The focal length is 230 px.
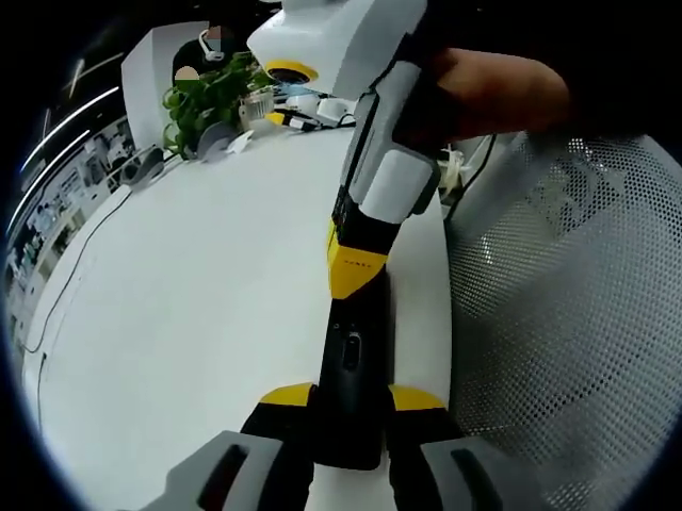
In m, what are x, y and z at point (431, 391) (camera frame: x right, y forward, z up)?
(0.047, 0.118, -0.071)

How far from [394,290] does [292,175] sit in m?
0.24

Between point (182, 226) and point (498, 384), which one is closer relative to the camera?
point (498, 384)

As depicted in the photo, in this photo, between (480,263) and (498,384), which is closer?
(498,384)

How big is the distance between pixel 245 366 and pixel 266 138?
545mm

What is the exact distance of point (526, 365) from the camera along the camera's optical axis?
0.279ft

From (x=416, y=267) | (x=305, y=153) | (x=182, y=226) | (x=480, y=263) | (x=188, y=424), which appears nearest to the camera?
(x=188, y=424)

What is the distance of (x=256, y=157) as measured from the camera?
0.37 metres

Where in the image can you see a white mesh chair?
(565, 319)

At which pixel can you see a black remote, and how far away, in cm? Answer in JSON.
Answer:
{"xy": [352, 357], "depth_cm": 11.5}

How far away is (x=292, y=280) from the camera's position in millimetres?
173

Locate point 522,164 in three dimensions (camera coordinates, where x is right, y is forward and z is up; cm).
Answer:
(12.9, 11.9, 8.3)

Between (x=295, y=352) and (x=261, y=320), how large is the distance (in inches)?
1.43

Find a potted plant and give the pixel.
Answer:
[208, 96]

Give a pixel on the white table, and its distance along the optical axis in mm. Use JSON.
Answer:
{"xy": [192, 319], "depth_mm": 147}

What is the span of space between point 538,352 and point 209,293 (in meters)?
0.23

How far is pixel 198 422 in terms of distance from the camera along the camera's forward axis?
97mm

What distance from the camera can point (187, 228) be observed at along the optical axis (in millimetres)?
228

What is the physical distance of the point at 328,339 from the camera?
12.9cm

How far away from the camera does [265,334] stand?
0.467 ft

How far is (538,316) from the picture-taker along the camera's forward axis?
89 millimetres
